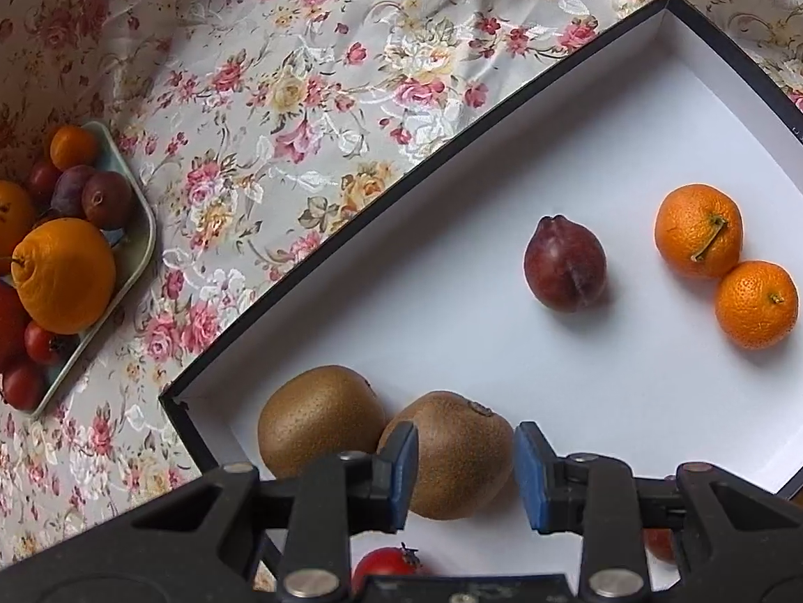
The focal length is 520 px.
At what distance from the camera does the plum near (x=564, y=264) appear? 20.7 cm
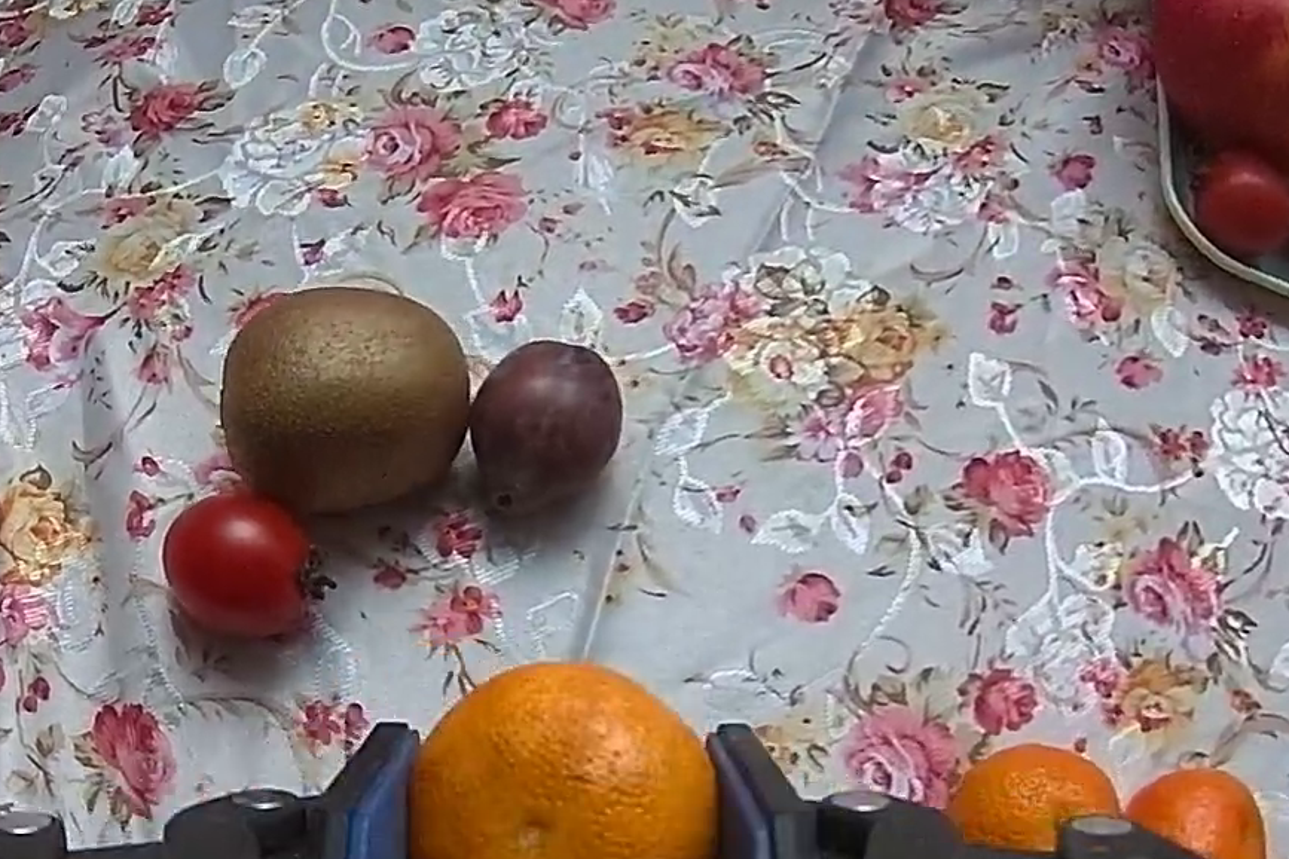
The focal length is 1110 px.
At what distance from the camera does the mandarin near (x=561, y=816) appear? 11.8 cm
